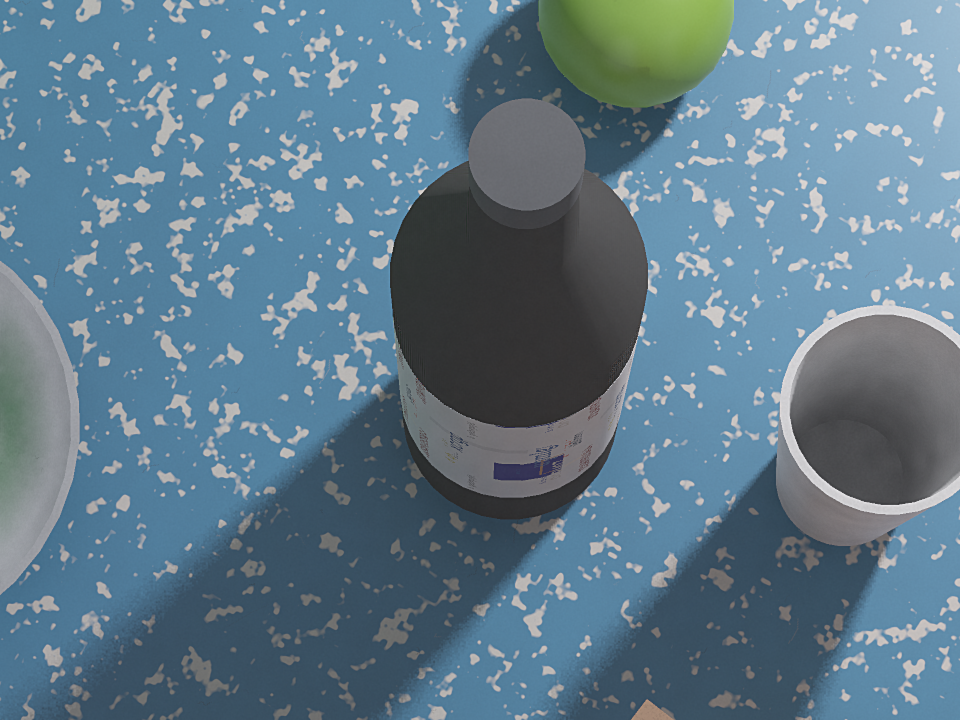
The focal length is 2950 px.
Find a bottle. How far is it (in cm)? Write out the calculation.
Position in the image: (516, 317)
Edge pixels: (392, 309), (643, 309)
Span in pixels = 643 − 392 = 251 px
True span ≈ 7.3 cm
Distance = focal length × true span ÷ span in pixels = 2950 × 7.3 ÷ 251 = 85.8 cm
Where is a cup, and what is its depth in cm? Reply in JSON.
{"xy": [869, 424], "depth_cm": 104.0}
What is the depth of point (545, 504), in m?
1.021
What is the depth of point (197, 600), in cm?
103.0
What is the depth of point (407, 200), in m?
1.065
